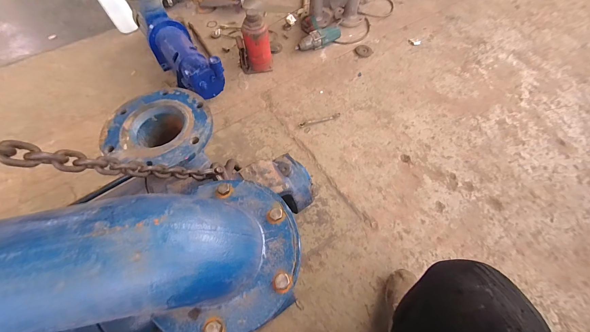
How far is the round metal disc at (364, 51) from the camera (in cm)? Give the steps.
Edges: (354, 51), (373, 51)
Actual span across the line of sight ≈ 10.0 cm
Apparent span = 373 − 354 = 19 px
Focal length ≈ 260 px
Depth = focal length × actual span / apparent span = 260 × 10.0 / 19 = 136.8 cm
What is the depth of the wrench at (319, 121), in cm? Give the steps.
Edges: (298, 126), (340, 114)
Actual span across the line of sight ≈ 19.3 cm
Apparent span = √((340 − 298)² + (126 − 114)²) = 44 px
Depth = focal length × actual span / apparent span = 260 × 19.3 / 44 = 114.0 cm
